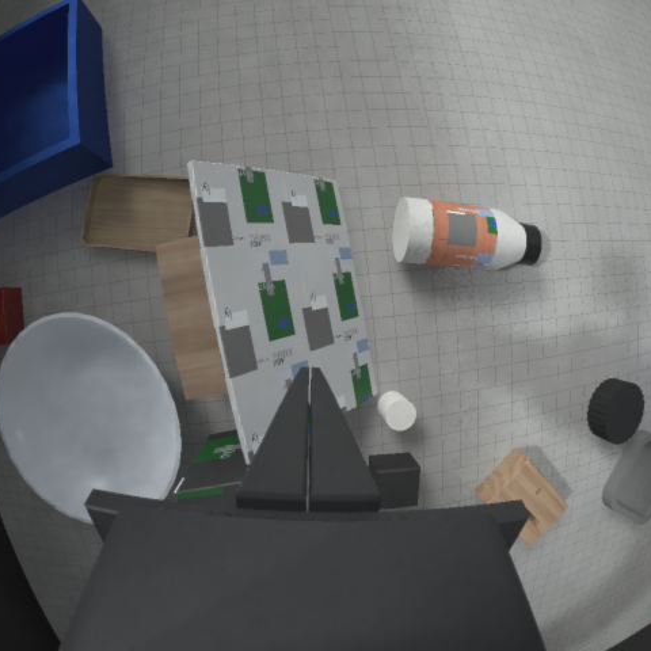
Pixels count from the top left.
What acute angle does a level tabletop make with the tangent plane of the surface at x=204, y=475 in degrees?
90

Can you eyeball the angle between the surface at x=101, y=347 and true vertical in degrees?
55

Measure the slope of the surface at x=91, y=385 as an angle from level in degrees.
0

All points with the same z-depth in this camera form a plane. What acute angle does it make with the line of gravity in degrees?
84

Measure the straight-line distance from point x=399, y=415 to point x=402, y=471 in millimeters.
39

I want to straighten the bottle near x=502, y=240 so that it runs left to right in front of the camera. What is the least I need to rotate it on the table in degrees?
3

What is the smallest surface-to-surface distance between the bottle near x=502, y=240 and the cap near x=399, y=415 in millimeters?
89

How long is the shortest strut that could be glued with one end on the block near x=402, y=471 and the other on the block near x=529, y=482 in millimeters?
59

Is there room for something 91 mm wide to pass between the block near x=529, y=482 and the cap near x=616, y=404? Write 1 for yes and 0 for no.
0

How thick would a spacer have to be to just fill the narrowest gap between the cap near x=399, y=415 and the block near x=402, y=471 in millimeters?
27

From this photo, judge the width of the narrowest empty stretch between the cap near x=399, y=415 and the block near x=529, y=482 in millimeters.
96

